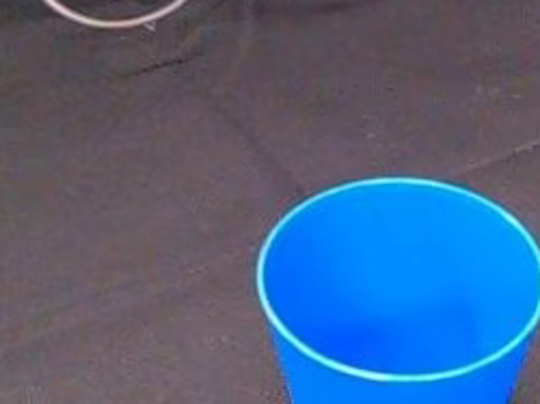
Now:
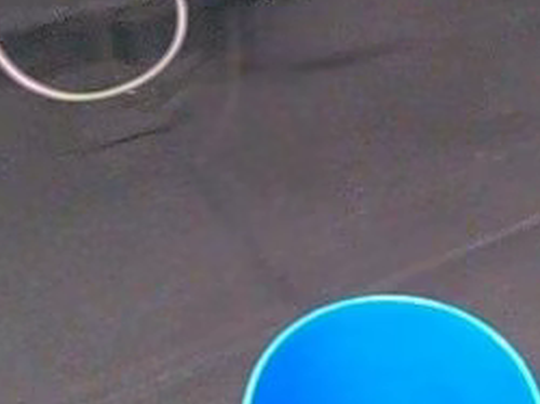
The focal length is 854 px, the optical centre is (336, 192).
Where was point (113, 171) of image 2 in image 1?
[136, 97]
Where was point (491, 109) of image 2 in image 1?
[488, 50]
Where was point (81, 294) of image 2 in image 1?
[111, 201]
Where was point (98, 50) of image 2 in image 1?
out of view
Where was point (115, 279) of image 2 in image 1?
[143, 189]
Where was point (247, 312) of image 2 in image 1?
[266, 218]
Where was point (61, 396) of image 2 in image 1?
[98, 285]
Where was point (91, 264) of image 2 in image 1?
[120, 176]
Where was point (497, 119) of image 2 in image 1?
[494, 60]
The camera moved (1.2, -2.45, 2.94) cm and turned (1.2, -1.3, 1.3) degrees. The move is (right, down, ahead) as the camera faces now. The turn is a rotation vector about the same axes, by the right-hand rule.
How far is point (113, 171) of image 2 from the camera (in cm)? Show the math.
In image 1: (136, 97)
Lens distortion: small
With the camera's turn undone = (136, 97) rotated by (-1.2, 1.3, -1.3) degrees = (155, 120)
Parallax in y = 120 - 171 = -51 px
Pixels from centre = 120 - 192 = -72 px
Depth = (focal length * move down - pixels from centre * move ahead) / parallax = (854 * (-2.45) - (-72) * 2.94) / (-51) = (-2092.3 - (-211.68)) / (-51) = -1880.62 / (-51) = 36.9 cm
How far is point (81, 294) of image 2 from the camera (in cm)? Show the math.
In image 1: (111, 201)
Lens distortion: small
With the camera's turn undone = (111, 201) rotated by (-1.2, 1.3, -1.3) degrees = (132, 224)
Parallax in y = 224 - 294 = -70 px
Pixels from centre = 224 - 192 = 32 px
Depth = (focal length * move down - pixels from centre * move ahead) / parallax = (854 * (-2.45) - 32 * 2.94) / (-70) = (-2092.3 - 94.08) / (-70) = -2186.38 / (-70) = 31.2 cm
